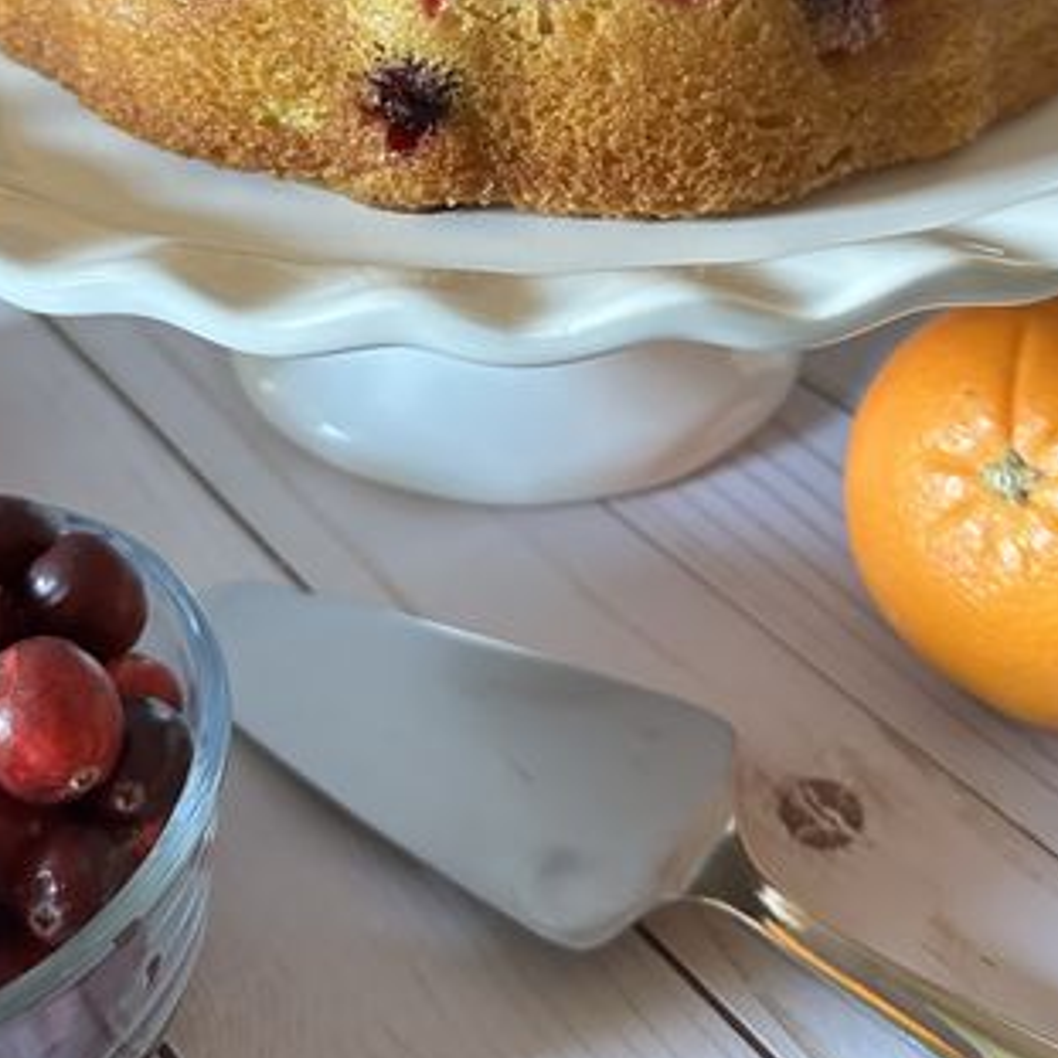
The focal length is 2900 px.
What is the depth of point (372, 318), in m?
0.606
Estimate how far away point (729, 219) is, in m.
0.686
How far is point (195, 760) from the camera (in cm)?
58.8
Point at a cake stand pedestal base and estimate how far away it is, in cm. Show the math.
Location: (522, 420)
Edges: (263, 413), (787, 392)
Span in pixels = sqrt((787 - 263)^2 + (413 - 392)^2) = 524 px
Physical span: about 13.3 cm
Depth = focal length * physical span / span in pixels = 2900 * 13.3 / 524 = 73.6 cm
